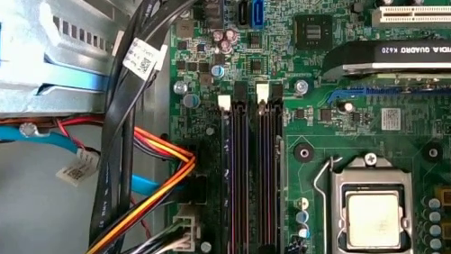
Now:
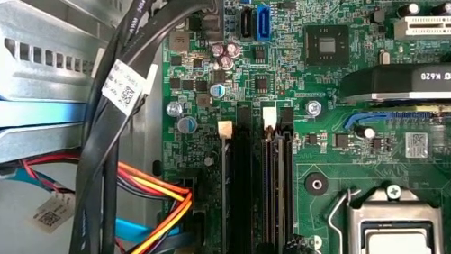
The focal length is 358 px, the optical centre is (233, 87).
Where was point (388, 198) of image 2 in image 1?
[366, 164]
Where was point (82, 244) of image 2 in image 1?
[105, 190]
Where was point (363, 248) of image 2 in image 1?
[343, 207]
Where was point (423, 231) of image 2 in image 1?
[396, 192]
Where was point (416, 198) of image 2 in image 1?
[390, 165]
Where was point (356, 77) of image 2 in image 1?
[332, 54]
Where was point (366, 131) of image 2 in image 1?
[346, 105]
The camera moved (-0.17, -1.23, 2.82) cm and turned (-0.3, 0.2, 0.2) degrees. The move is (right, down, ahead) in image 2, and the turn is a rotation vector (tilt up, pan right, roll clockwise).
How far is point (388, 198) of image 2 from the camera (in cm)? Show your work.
Match in image 1: (366, 164)
Lens distortion: small
Corrected for the turn = (366, 164) rotated by (0.3, -0.2, -0.2) degrees = (365, 161)
Disparity in y = 161 − 198 = -37 px
Pixels from centre = 161 − 87 = 74 px
Depth = (focal length × move down − pixels from centre × move ahead) ÷ disparity = (358 × (-1.23) − 74 × 2.82) ÷ (-37) = (-440.34 − 208.68) ÷ (-37) = -649.02 ÷ (-37) = 17.5 cm
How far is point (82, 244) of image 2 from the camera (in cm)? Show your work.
Match in image 1: (105, 190)
Lens distortion: small
Corrected for the turn = (105, 190) rotated by (0.3, -0.2, -0.2) degrees = (104, 189)
Disparity in y = 189 − 244 = -55 px
Pixels from centre = 189 − 87 = 102 px
Depth = (focal length × move down − pixels from centre × move ahead) ÷ disparity = (358 × (-1.23) − 102 × 2.82) ÷ (-55) = (-440.34 − 287.64) ÷ (-55) = -727.98 ÷ (-55) = 13.2 cm
